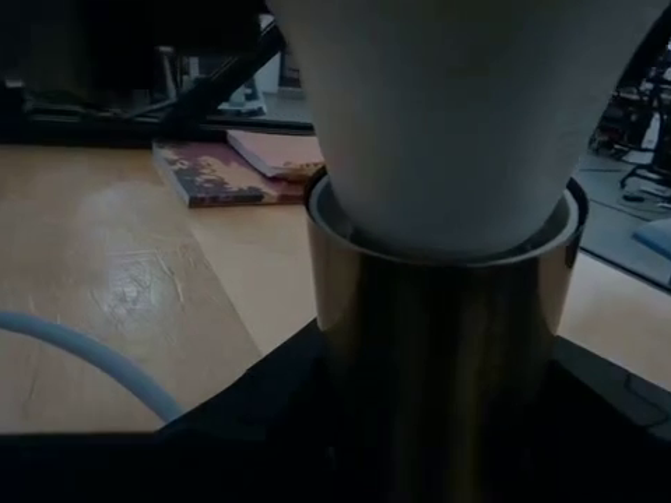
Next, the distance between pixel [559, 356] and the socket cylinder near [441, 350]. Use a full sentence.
The direct distance between pixel [559, 356] and the socket cylinder near [441, 350] works out to 30mm.
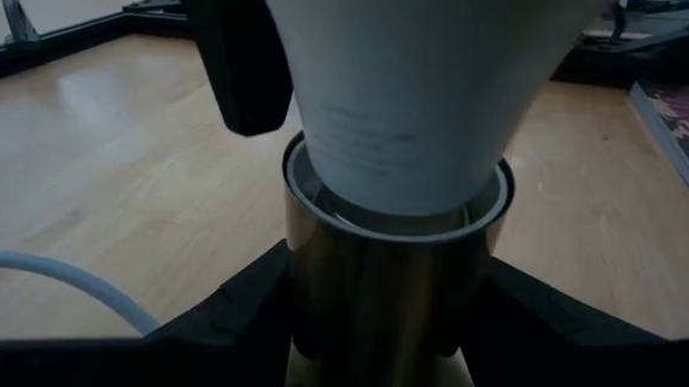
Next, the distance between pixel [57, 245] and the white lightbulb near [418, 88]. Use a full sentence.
The direct distance between pixel [57, 245] and the white lightbulb near [418, 88] works out to 171mm.
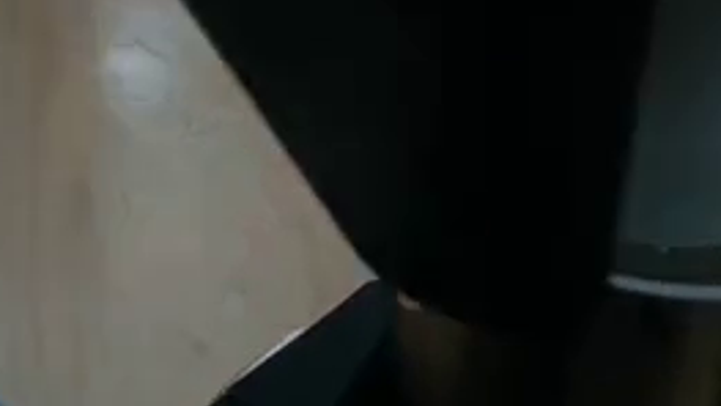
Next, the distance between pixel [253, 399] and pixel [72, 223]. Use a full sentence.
The direct distance between pixel [253, 399] and pixel [72, 223] works out to 97mm.
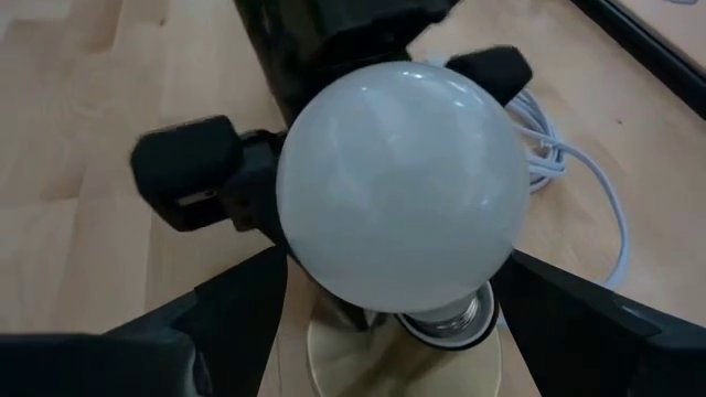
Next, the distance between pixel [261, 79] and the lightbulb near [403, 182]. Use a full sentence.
The direct distance between pixel [261, 79] and the lightbulb near [403, 182] works out to 269mm.
